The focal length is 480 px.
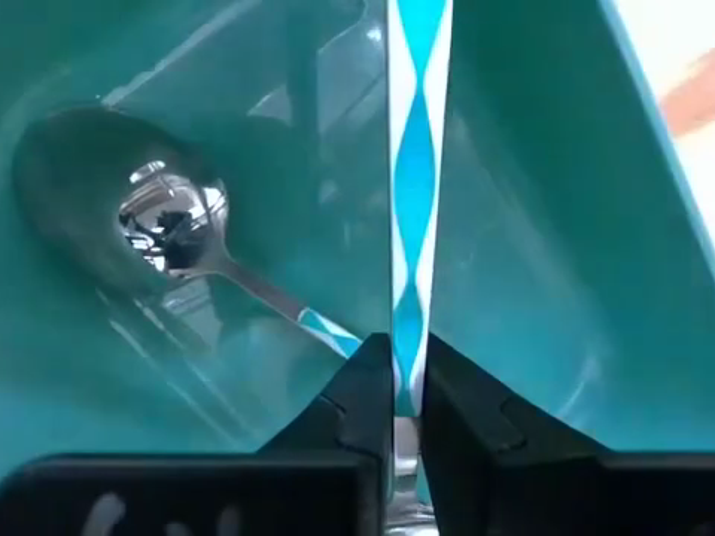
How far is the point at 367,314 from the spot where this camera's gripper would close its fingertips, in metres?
0.034

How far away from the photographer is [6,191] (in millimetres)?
120

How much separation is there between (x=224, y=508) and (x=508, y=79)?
0.418ft

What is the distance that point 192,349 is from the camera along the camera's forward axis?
5.60 inches

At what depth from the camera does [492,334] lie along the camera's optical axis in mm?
155

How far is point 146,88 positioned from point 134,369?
7.9 centimetres

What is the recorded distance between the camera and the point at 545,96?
0.428ft

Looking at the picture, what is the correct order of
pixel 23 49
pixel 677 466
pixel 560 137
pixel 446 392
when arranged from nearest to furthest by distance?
pixel 677 466 < pixel 446 392 < pixel 23 49 < pixel 560 137

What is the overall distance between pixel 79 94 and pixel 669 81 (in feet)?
0.538

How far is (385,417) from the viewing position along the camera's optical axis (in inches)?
2.66

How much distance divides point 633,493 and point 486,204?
0.375 ft

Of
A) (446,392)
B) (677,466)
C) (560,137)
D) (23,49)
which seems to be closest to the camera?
(677,466)

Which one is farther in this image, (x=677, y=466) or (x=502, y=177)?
(x=502, y=177)

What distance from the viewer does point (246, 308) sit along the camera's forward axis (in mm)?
140

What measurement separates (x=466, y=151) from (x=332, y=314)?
0.198 ft

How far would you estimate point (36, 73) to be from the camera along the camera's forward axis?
0.366ft

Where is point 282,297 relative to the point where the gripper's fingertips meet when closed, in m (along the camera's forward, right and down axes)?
(0.030, -0.032, -0.012)

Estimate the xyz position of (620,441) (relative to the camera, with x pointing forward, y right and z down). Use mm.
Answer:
(163, 90, 59)

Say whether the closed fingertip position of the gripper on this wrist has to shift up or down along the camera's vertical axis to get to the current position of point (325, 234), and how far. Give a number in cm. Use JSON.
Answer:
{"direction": "up", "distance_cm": 2.9}

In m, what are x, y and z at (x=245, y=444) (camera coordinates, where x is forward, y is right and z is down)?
(0.149, -0.035, 0.055)

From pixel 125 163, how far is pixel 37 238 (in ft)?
0.106

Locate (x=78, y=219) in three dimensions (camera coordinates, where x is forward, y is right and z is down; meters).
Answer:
(0.124, -0.072, -0.012)

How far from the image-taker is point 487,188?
5.54 inches

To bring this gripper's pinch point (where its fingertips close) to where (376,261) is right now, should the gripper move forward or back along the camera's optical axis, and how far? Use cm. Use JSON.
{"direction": "forward", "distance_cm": 2.7}

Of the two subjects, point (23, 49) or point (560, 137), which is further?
point (560, 137)

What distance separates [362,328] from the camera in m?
0.143

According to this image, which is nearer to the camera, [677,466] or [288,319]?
[677,466]
